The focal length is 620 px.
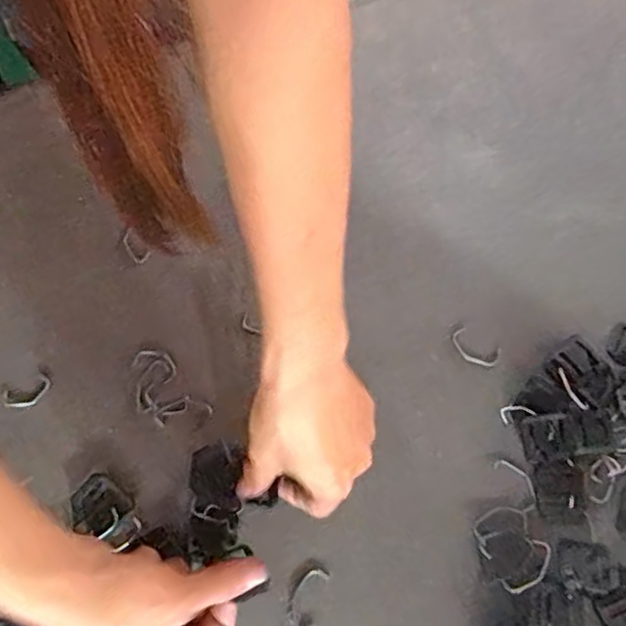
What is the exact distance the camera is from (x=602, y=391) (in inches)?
16.82

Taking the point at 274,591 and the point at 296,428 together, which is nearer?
the point at 296,428

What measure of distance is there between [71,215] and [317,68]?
0.873 feet

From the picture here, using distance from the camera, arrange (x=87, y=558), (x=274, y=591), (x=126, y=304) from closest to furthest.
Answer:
(x=87, y=558) → (x=274, y=591) → (x=126, y=304)

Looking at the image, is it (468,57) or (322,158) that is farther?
(468,57)

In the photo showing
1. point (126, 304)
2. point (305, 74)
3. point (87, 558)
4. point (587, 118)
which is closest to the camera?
point (305, 74)

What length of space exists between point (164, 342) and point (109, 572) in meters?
0.171

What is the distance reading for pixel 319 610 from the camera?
0.394 m

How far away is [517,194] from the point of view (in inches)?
18.60

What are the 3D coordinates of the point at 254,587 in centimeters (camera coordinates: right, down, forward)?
(-3.3, 15.4, 34.9)

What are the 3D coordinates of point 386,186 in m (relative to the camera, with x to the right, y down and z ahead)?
(0.053, -0.093, 0.456)

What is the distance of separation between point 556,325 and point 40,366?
36.1cm

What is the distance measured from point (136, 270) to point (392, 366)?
0.197 meters

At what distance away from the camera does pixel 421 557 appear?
15.87 inches

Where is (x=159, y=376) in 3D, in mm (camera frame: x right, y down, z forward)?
(-106, 44, 433)

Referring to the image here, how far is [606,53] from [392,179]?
236 millimetres

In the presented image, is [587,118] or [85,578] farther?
[587,118]

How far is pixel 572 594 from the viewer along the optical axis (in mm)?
389

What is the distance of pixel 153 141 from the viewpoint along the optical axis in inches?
13.95

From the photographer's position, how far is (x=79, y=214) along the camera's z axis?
1.525 feet

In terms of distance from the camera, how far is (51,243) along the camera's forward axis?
1.509 feet

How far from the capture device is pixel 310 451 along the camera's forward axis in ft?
1.102

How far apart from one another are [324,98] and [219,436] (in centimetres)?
23.8
